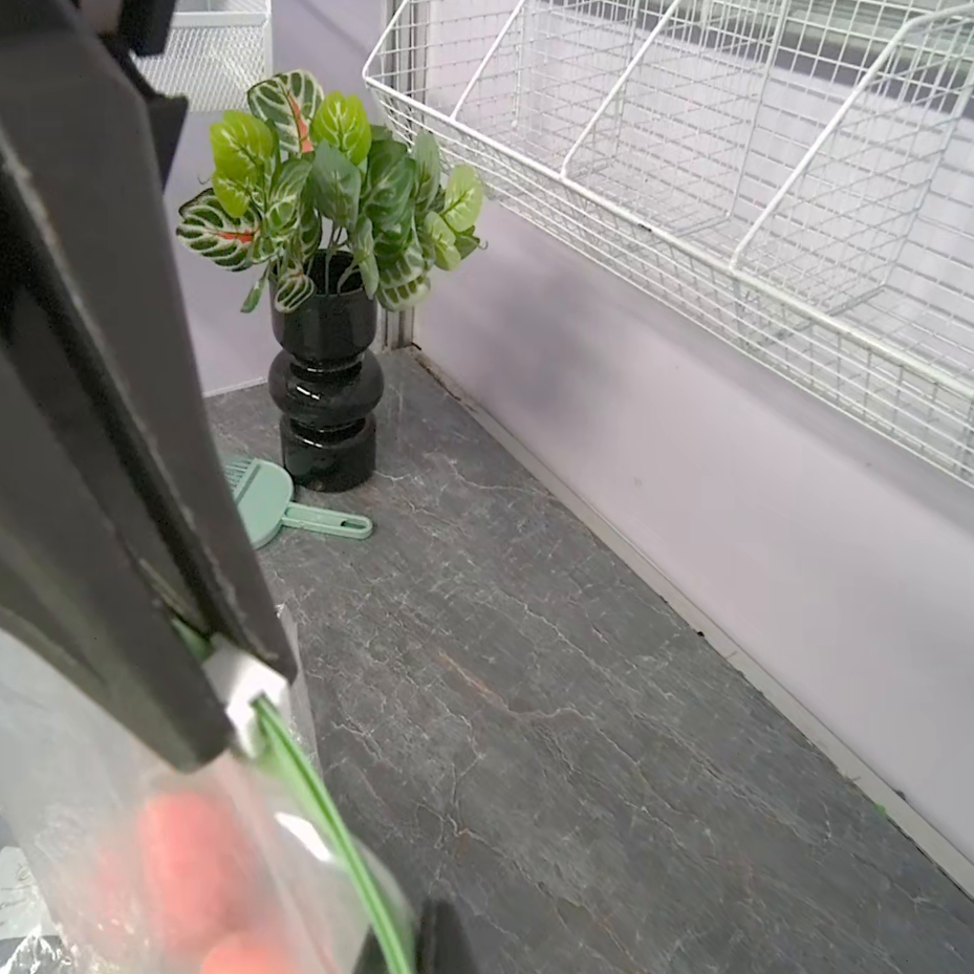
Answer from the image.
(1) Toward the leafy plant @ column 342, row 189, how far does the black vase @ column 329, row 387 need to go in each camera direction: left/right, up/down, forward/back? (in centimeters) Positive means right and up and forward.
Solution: [2.2, 9.5, -12.8]
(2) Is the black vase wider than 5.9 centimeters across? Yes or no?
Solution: yes
